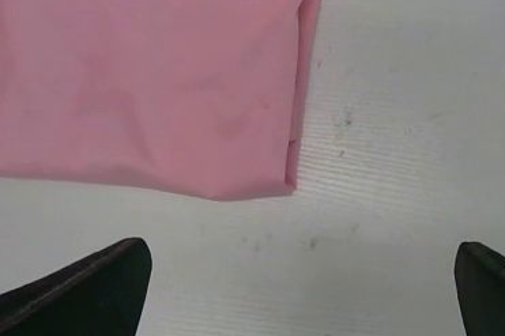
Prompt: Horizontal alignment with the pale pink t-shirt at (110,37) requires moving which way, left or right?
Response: left

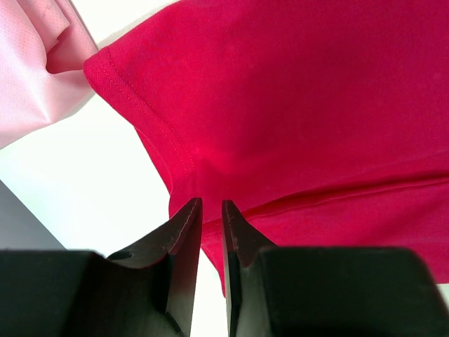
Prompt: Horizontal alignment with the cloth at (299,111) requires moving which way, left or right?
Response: right

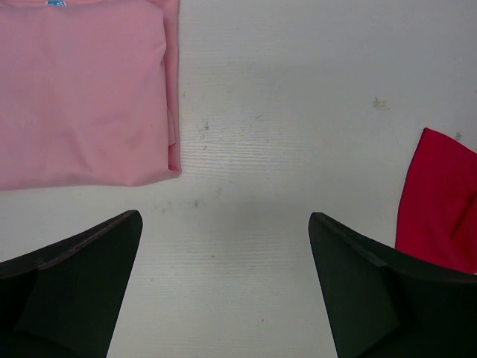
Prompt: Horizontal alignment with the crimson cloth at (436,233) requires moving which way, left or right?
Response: right

